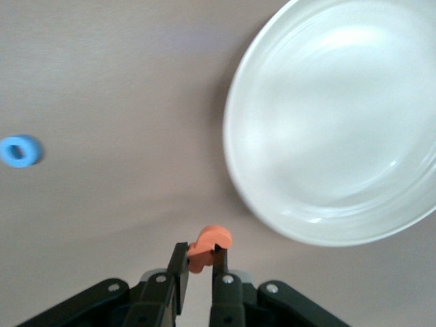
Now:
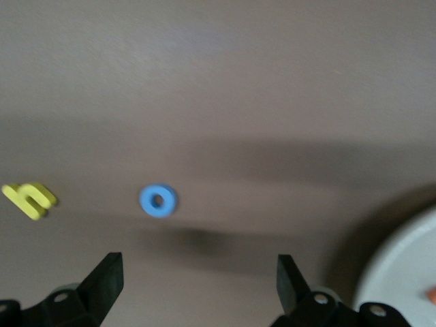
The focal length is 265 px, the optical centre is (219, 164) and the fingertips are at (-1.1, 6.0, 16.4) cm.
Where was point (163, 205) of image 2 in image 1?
[23, 156]
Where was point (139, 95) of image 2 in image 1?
out of view
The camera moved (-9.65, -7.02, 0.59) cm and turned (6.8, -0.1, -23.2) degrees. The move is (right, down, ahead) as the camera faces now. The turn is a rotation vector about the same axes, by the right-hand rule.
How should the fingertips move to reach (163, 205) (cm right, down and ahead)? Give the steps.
Same point in image 1: (23, 156)
Lens distortion: small
With the camera's turn undone = (23, 156) rotated by (-6.8, 0.1, 23.2) degrees = (39, 111)
Parallax in x = 39 - 163 = -124 px
Pixels from centre = 39 - 219 = -180 px
Depth = (focal length * move right - pixels from centre * move ahead) / parallax = (265 * (-9.65) - (-180) * 0.59) / (-124) = (-2557.25 - (-106.2)) / (-124) = -2451.05 / (-124) = 19.8 cm
Right of the camera = (x - centre x) * depth / focal length = (163 - 219) * 19.8 / 265 = -4.2 cm
Down from the camera = (y - centre y) * depth / focal length = (205 - 164) * 19.8 / 265 = 3.1 cm
Offset = (right, down, depth) - fingertips = (-4.2, 3.1, 19.8) - (-1.1, 6.0, 16.4) = (-3.1, -2.9, 3.4) cm
Between the fingers? no
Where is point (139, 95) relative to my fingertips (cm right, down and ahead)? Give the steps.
Same point in image 1: out of view, so can't triangulate
Estimated depth ≈ 18.5 cm
Right of the camera = (x - centre x) * depth / focal length = (139 - 219) * 18.5 / 265 = -5.6 cm
Down from the camera = (y - centre y) * depth / focal length = (95 - 164) * 18.5 / 265 = -4.8 cm
Offset = (right, down, depth) - fingertips = (-5.6, -4.8, 18.5) - (-1.1, 6.0, 16.4) = (-4.5, -10.8, 2.1) cm
Between the fingers? no
